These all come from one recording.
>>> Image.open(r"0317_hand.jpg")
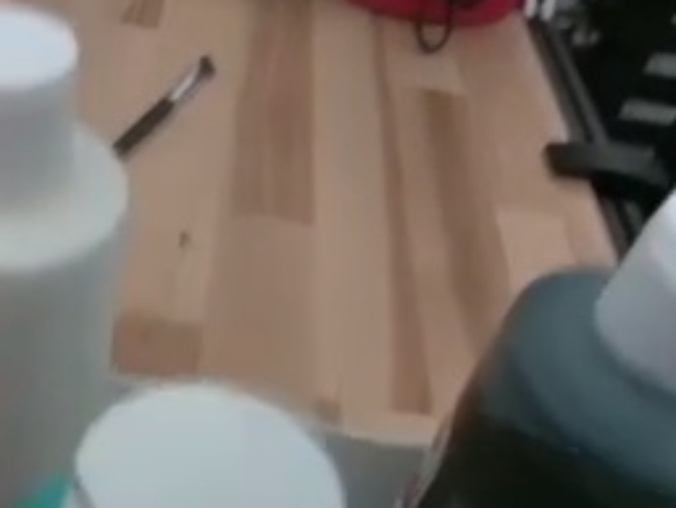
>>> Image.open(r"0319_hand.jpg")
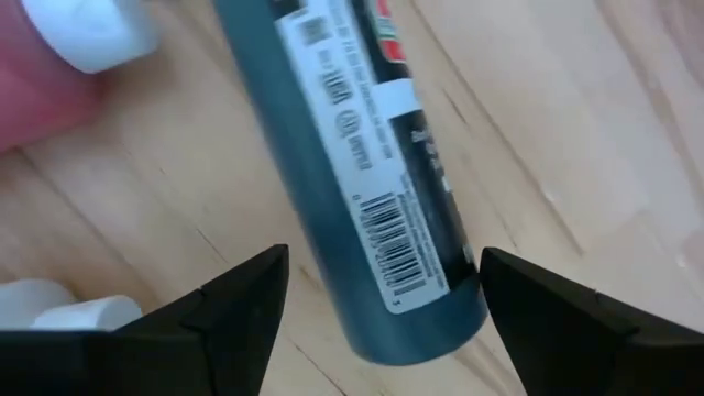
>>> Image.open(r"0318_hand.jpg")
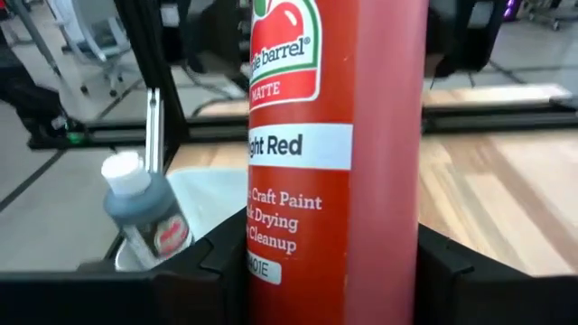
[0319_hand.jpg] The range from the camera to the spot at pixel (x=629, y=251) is 15.4 cm.
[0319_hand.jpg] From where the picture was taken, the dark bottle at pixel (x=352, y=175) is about 8.9 cm away.
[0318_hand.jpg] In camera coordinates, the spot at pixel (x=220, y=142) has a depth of 52.3 cm.
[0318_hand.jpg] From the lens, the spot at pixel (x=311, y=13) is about 6.4 cm away.
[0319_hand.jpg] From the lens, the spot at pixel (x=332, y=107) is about 8.7 cm away.
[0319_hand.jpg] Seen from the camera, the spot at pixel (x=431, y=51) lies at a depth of 14.0 cm.
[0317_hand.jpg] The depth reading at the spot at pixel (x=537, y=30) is 59.6 cm.
